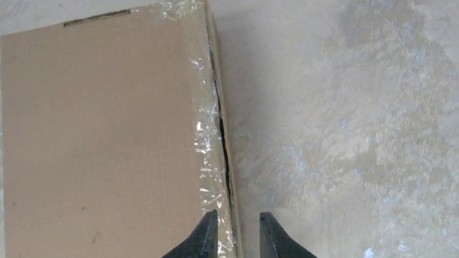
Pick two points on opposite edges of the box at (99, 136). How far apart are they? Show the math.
Actual size: about 18.0 cm
Edges: (3, 144), (221, 128)
Size in the image = sqrt((221 - 3)^2 + (144 - 128)^2) = 219 px
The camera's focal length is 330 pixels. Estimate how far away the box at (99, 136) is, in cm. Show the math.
Distance from the camera = focal length * actual size / size in the image = 330 * 18.0 / 219 = 27.1 cm
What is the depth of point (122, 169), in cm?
26.0
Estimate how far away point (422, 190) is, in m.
0.287
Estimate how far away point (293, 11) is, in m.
0.322
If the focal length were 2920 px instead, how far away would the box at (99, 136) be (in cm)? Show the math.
Distance from the camera = focal length * actual size / size in the image = 2920 * 18.0 / 219 = 240.0 cm
